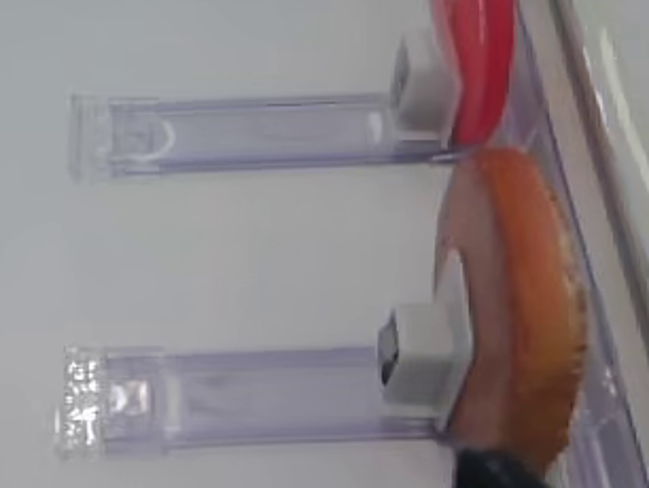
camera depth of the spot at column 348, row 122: 41.5 centimeters.
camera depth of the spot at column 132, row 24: 43.7 centimeters.
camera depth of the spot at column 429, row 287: 37.7 centimeters.
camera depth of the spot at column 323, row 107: 41.8 centimeters.
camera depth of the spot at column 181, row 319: 36.1 centimeters.
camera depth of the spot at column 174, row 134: 40.6 centimeters.
